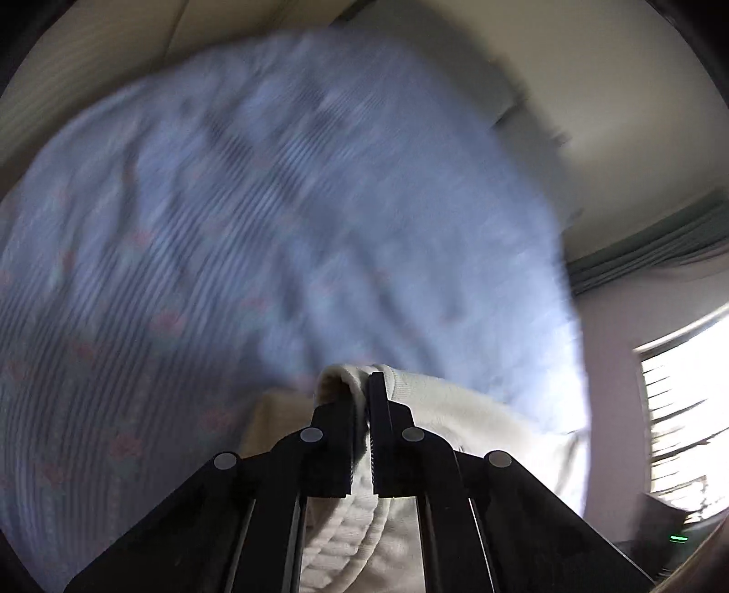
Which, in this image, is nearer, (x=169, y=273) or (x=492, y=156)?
(x=169, y=273)

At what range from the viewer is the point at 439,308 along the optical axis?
0.316 metres

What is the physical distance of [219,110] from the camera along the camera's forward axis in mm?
219

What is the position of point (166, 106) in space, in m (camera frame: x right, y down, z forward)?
(-0.202, -0.210, 0.177)

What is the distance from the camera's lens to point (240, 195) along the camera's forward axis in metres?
0.207

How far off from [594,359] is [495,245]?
183.0cm

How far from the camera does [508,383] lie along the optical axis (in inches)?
15.01

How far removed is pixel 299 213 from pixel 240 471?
0.220 meters

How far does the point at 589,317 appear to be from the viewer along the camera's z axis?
1675mm

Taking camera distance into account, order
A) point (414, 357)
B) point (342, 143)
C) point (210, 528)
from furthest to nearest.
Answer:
point (342, 143) → point (414, 357) → point (210, 528)

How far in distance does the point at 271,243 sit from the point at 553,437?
2.170 ft

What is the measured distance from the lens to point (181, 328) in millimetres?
151

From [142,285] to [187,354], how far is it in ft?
0.184

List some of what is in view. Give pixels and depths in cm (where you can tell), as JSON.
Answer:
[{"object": "green curtain", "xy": [661, 247]}, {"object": "waistband", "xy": [346, 383]}, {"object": "bed sheet", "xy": [228, 228], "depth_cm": 19.2}, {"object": "bright window", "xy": [684, 402]}]

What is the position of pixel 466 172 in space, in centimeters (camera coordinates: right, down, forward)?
(26.3, -34.6, 60.9)

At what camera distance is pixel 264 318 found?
0.619 ft

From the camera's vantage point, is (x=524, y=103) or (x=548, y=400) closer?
(x=548, y=400)

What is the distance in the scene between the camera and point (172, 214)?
0.166 m
